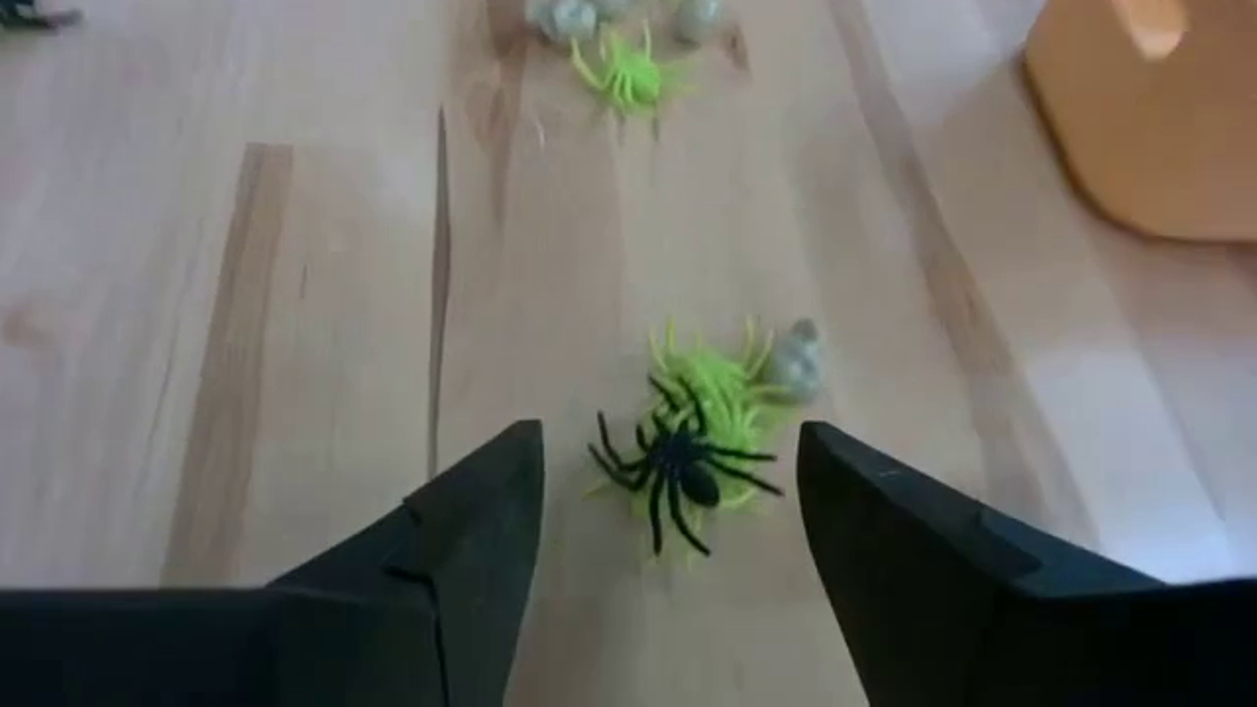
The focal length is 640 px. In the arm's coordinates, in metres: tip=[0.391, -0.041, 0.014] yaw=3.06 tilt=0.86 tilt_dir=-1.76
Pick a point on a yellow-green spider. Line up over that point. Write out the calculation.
Yellow-green spider: at (717, 389)
Going straight down, the gripper lands at: (665, 487)
Offset right in the image ≈ 0.012 m
Offset up in the image ≈ 0.021 m
Image right, in the arm's axes = (cos(yaw), sin(yaw)) = (cos(3.06), sin(3.06)) = (-0.997, 0.082)
Image up, in the arm's axes = (-sin(yaw), cos(yaw)) = (-0.082, -0.997)
Move = offset right · image right + offset up · image up = 0.012 · (-0.997, 0.082) + 0.021 · (-0.082, -0.997) = (-0.014, -0.020) m
Goal = tip + move = (0.391, -0.041) + (-0.014, -0.020) = (0.377, -0.061) m
Length of the move = √((-0.014)² + (-0.020)²) = 0.024 m
Already lined up (within 0.02 m)? 0.024 ≥ 0.02, so no
